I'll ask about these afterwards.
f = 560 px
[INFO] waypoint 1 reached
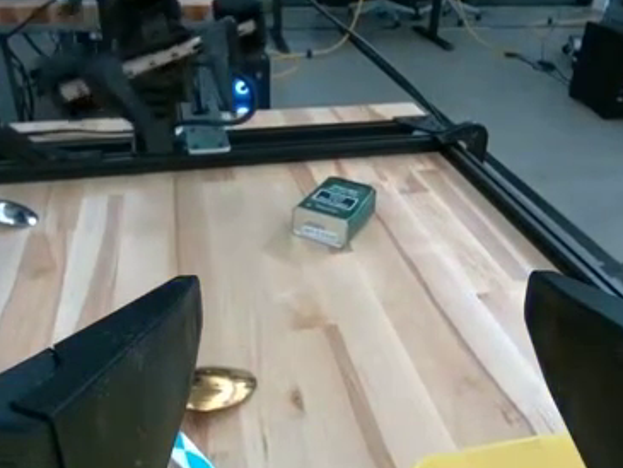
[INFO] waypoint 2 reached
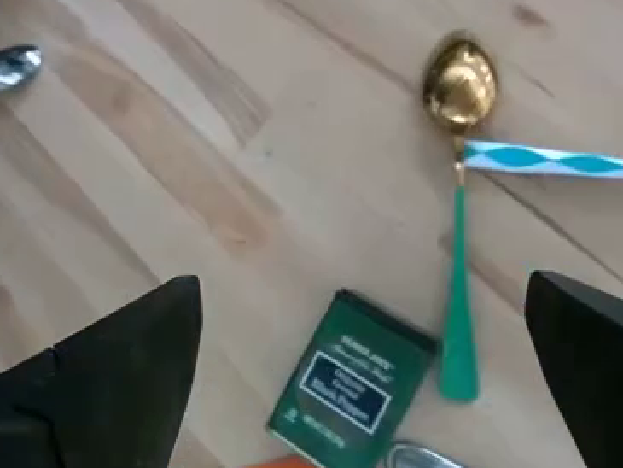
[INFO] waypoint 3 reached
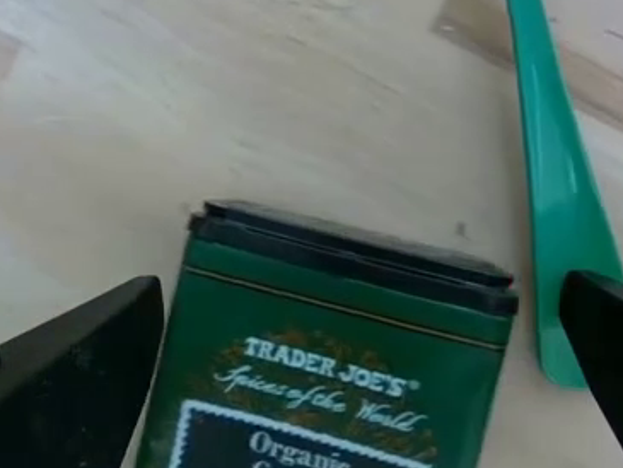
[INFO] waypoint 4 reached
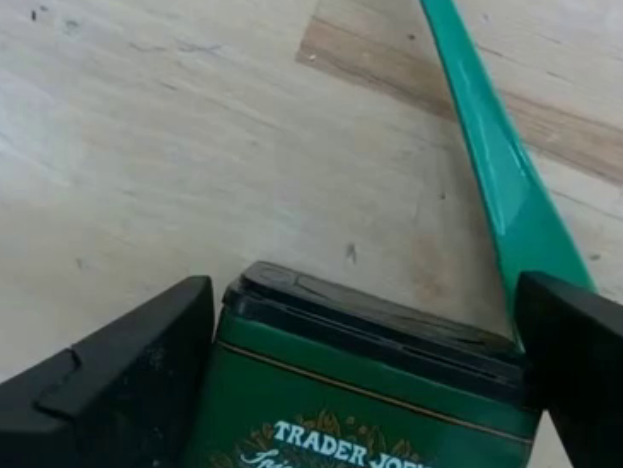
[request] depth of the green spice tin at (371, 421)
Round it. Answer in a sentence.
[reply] Judging by eye, the green spice tin at (371, 421) is 0.1 metres from the camera.
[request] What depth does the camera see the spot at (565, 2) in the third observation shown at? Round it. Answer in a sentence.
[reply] From the lens, the spot at (565, 2) in the third observation shown is about 0.1 metres away.
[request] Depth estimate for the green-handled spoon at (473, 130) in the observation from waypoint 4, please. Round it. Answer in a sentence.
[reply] From the lens, the green-handled spoon at (473, 130) in the observation from waypoint 4 is about 0.1 metres away.
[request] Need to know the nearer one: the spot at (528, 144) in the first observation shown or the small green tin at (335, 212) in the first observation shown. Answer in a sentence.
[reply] Weighing the spot at (528, 144) in the first observation shown against the small green tin at (335, 212) in the first observation shown for camera distance, the nearer is the small green tin at (335, 212) in the first observation shown.
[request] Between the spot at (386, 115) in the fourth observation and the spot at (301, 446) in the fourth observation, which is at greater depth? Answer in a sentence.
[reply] Out of the spot at (386, 115) in the fourth observation and the spot at (301, 446) in the fourth observation, the one further from the camera is the spot at (386, 115) in the fourth observation.
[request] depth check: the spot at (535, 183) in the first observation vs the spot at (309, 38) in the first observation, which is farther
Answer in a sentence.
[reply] Measured from the camera, the farther of the spot at (535, 183) in the first observation and the spot at (309, 38) in the first observation is the spot at (309, 38) in the first observation.
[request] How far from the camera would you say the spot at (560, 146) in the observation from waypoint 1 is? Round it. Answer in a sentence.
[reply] Looking through the camera, the spot at (560, 146) in the observation from waypoint 1 is about 3.0 metres away.
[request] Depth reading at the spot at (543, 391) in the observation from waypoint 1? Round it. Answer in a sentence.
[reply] From where the picture was taken, the spot at (543, 391) in the observation from waypoint 1 is about 0.4 metres away.
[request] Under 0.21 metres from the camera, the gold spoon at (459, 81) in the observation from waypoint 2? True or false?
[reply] False
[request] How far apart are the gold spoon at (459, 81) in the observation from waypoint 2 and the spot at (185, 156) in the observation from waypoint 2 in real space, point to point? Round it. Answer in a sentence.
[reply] In the real scene, the gold spoon at (459, 81) in the observation from waypoint 2 and the spot at (185, 156) in the observation from waypoint 2 are separated by 0.2 metres, point to point.
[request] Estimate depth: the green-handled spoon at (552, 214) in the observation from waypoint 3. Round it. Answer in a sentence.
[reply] The estimated depth of the green-handled spoon at (552, 214) in the observation from waypoint 3 from the camera is 0.1 metres.
